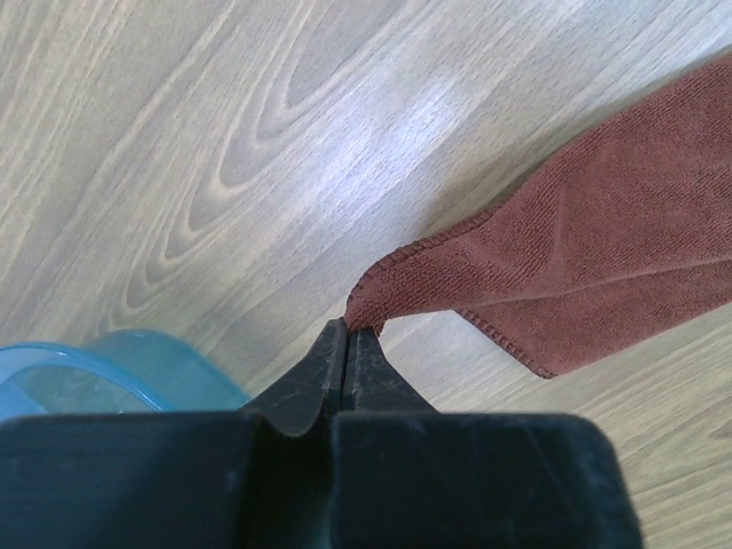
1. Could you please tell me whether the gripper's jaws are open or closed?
The gripper's jaws are closed, with their tips pinched together.
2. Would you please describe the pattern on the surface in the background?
It has a wood-grain pattern with streaks and curved, nested lines.
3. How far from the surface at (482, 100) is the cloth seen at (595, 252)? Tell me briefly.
approx 0.085 m
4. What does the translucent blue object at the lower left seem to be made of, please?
It seems to be made of plastic.
